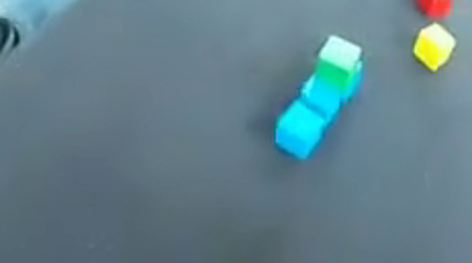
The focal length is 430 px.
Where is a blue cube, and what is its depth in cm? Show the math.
Position in the image: (301, 127)
Edge pixels: (284, 151), (312, 111)
Size in pixels = √((312 - 284)² + (151 - 111)²) = 49 px
Real size ≈ 4.1 cm
Distance = focal length × real size / size in pixels = 430 × 4.1 / 49 = 36.0 cm
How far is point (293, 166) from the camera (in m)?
0.356
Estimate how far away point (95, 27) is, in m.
0.462
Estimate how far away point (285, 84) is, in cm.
39.5
